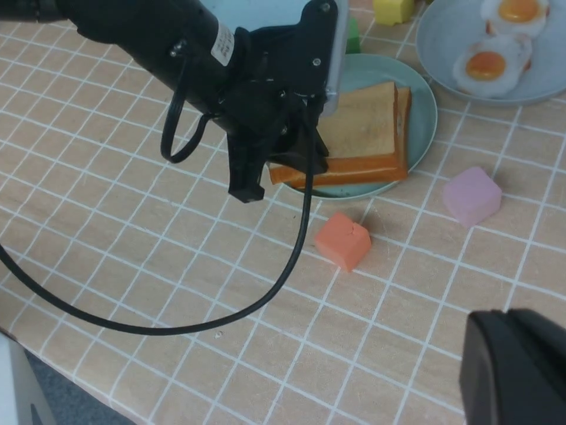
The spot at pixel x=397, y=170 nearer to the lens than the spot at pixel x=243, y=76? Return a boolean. false
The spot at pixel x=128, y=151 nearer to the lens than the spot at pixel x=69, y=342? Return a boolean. false
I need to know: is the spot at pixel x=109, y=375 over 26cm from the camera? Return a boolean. true
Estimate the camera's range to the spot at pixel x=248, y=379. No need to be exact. 47cm
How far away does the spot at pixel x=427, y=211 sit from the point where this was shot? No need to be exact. 51cm
